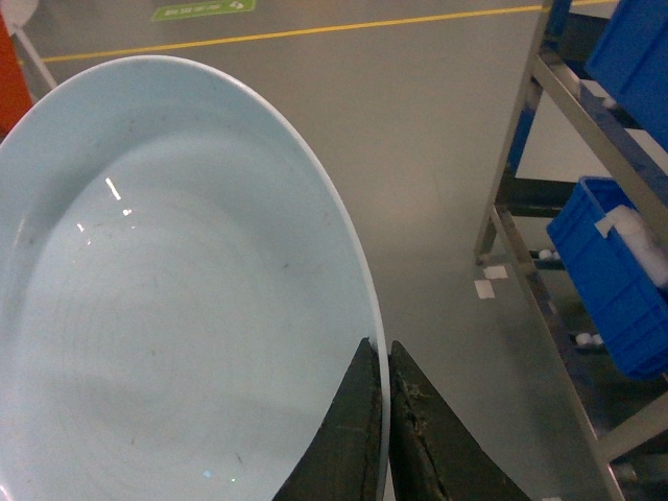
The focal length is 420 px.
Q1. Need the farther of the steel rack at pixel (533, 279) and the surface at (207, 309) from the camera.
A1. The steel rack at pixel (533, 279).

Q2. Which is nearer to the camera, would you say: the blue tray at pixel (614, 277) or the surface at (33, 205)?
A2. The surface at (33, 205).

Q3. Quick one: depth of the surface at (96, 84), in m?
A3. 0.122 m.

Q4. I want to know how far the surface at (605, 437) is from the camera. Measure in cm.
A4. 72.0 cm.

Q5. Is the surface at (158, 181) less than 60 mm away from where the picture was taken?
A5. No.

